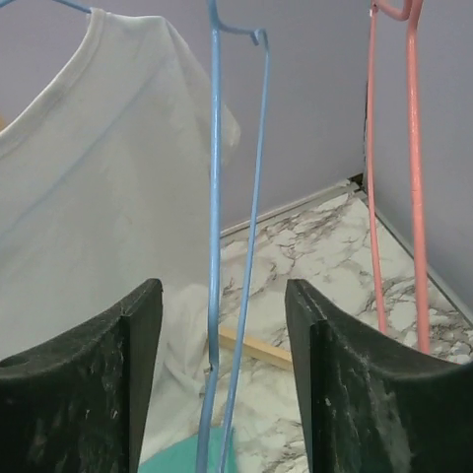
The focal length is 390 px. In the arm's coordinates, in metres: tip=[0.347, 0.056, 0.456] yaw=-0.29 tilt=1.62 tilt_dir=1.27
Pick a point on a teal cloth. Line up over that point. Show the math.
Teal cloth: at (177, 458)
Spot straight below the gripper: below the picture
Gap right in the picture ≈ -0.163 m
Gap up in the picture ≈ 0.039 m
Picture right, in the arm's axes = (cos(yaw), sin(yaw)) = (cos(-0.29), sin(-0.29)) = (0.958, -0.286)
Picture up, in the arm's axes = (-sin(yaw), cos(yaw)) = (0.286, 0.958)
Move = gap right · picture right + gap up · picture up = -0.163 · (0.958, -0.286) + 0.039 · (0.286, 0.958) = (-0.145, 0.084) m
New position = tip + move = (0.347, 0.056) + (-0.145, 0.084) = (0.202, 0.140) m
Distance to move = √((-0.145)² + 0.084²) = 0.168 m
Lined up before the move (within 0.02 m)? 0.168 ≥ 0.02, so no
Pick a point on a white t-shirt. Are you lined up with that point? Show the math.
White t-shirt: at (81, 204)
Spot straight below the gripper: below the picture
Gap right in the picture ≈ -0.154 m
Gap up in the picture ≈ 0.171 m
Picture right, in the arm's axes = (cos(yaw), sin(yaw)) = (cos(-0.29), sin(-0.29)) = (0.958, -0.286)
Picture up, in the arm's axes = (-sin(yaw), cos(yaw)) = (0.286, 0.958)
Move = gap right · picture right + gap up · picture up = -0.154 · (0.958, -0.286) + 0.171 · (0.286, 0.958) = (-0.099, 0.208) m
New position = tip + move = (0.347, 0.056) + (-0.099, 0.208) = (0.248, 0.264) m
Distance to move = √((-0.099)² + 0.208²) = 0.230 m
Lined up (within 0.02 m)? 0.230 ≥ 0.02, so no
